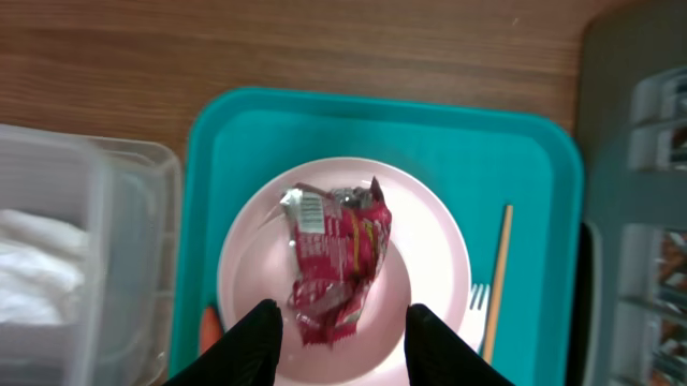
Does the teal tray at (492,159) lie left or right of the jaws?
Answer: Right.
From fingertips to the pink plate at (425,271), what's the distance?
Answer: Approx. 182 millimeters.
What forward advance puts the fingertips level with the teal tray at (492,159)?
Answer: Approx. 192 millimeters.
